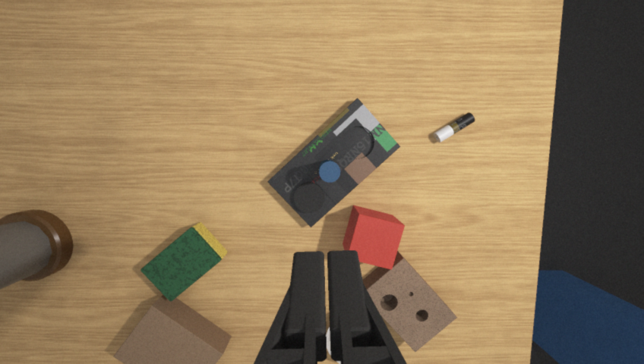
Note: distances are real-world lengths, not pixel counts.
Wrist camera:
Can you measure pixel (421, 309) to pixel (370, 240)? About 14.5 centimeters.
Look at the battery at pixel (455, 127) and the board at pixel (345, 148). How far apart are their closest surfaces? About 4.8 centimeters.
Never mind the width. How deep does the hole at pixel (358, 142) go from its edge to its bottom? About 0.5 centimeters.
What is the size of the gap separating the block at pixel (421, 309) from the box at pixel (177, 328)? About 18.9 centimeters.
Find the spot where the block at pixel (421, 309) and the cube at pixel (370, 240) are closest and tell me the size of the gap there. About 1.2 centimeters.
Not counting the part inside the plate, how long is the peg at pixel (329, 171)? About 5.4 centimeters.
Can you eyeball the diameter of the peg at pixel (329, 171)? About 2.2 centimeters.
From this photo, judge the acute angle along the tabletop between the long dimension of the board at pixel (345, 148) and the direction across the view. About 43°.
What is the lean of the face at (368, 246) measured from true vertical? About 90°.
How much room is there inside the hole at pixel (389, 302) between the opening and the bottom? About 2.2 centimeters.
